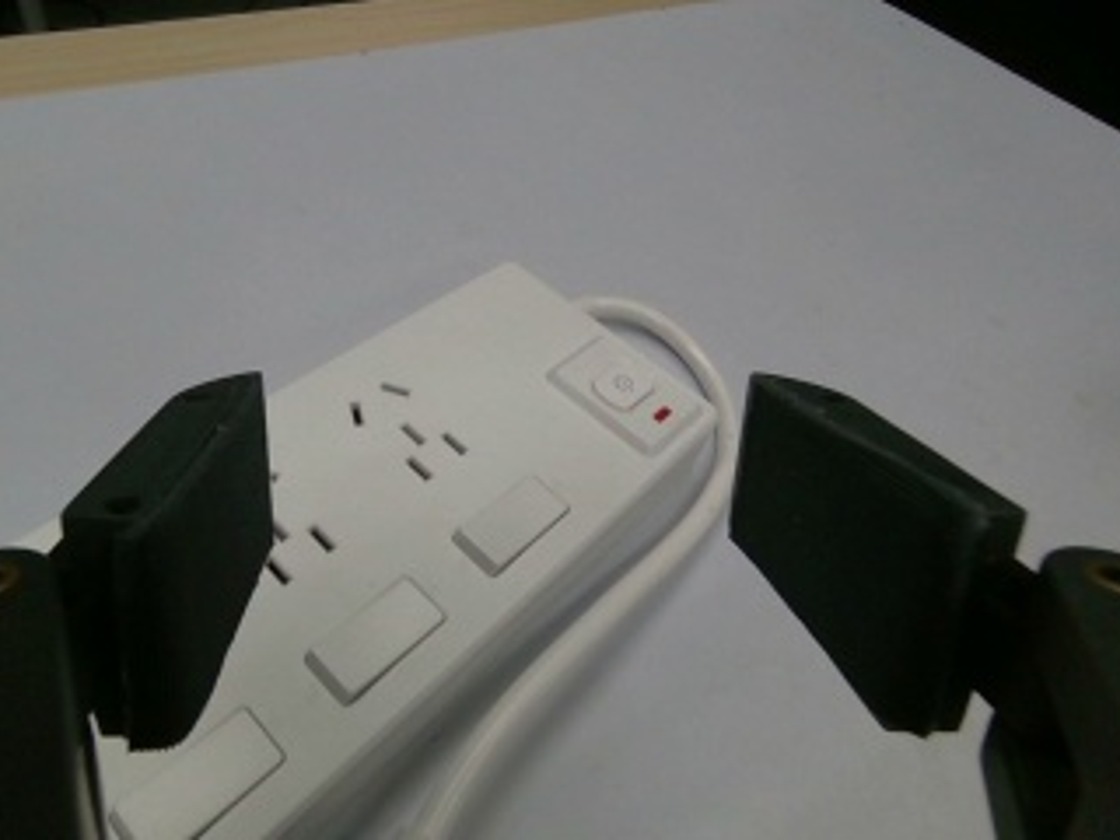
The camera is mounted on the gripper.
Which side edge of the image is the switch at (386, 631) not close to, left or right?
right
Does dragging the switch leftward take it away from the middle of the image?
yes
